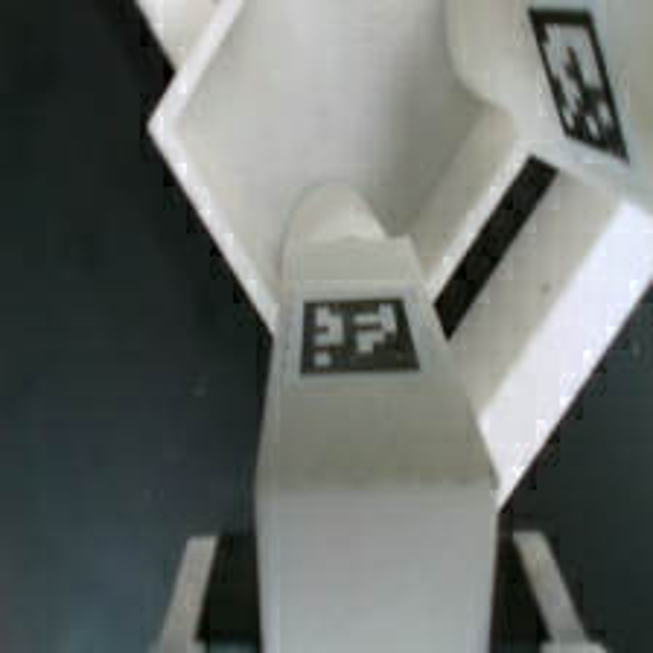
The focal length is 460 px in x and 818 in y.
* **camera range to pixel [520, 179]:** 0.157 m
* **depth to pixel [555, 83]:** 0.099 m
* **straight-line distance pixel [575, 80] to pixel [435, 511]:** 0.061 m
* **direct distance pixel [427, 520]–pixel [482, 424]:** 0.083 m
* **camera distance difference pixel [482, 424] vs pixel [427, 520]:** 0.076 m
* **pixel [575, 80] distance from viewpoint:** 0.092 m
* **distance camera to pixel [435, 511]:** 0.063 m
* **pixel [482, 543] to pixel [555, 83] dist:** 0.063 m
